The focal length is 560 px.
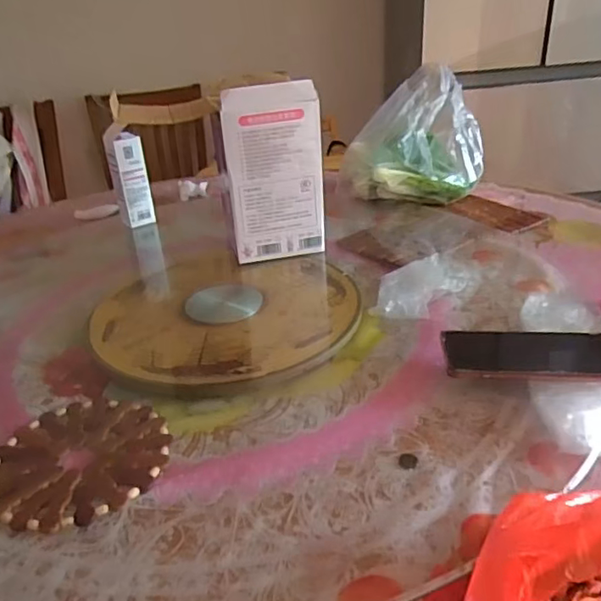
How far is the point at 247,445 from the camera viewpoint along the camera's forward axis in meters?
0.494

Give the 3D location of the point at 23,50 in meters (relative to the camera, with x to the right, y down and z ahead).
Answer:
(-0.891, -0.803, 1.776)

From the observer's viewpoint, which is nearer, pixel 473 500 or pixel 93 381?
pixel 473 500

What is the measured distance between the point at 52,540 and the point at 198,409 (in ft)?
0.569

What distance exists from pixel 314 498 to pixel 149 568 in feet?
0.440

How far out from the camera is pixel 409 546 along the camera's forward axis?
0.402 metres

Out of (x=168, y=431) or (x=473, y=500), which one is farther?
(x=168, y=431)

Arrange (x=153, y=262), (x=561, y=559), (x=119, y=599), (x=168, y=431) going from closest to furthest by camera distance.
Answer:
1. (x=561, y=559)
2. (x=119, y=599)
3. (x=168, y=431)
4. (x=153, y=262)

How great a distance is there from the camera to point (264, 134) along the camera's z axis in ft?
2.323

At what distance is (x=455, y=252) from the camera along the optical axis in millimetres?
813

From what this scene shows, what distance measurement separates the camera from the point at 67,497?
1.452 feet

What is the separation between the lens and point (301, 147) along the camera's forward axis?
2.380 feet

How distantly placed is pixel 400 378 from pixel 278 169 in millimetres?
329

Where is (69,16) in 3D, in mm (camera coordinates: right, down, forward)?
(-755, -930, 1817)

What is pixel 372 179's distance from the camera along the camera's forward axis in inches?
37.87

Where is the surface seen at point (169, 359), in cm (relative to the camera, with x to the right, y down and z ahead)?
(-14.0, 6.4, 59.1)

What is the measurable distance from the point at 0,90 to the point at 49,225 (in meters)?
1.086

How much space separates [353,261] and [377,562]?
0.481 meters

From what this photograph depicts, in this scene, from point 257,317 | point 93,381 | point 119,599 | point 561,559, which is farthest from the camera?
point 257,317

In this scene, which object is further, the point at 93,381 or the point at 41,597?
the point at 93,381

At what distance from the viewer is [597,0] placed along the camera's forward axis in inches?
83.14

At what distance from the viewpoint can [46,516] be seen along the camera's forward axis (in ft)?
1.410

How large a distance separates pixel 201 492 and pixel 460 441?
0.228m
